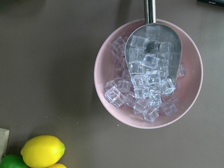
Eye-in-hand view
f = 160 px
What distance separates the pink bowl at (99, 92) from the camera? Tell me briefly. Close to 11.7 inches.
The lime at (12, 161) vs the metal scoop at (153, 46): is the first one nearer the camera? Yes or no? no
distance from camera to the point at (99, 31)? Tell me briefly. Roughly 14.9 inches.
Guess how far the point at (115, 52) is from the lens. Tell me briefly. Approximately 13.2 inches.
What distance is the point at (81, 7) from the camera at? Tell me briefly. About 14.7 inches from the camera.
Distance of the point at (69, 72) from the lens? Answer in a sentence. I'd estimate 15.0 inches.
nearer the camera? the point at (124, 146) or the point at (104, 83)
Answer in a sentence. The nearer one is the point at (104, 83).
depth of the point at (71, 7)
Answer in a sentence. I'd estimate 14.6 inches.
